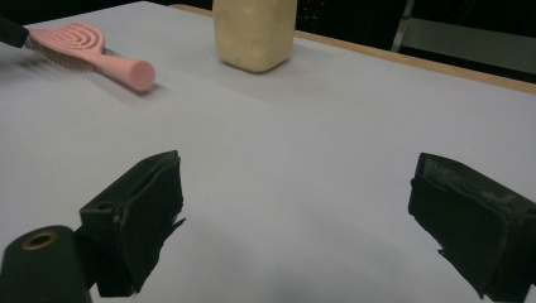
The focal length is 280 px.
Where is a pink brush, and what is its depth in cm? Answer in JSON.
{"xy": [70, 43], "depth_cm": 32.8}
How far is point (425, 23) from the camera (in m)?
1.45
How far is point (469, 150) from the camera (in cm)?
24.1
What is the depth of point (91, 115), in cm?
26.6
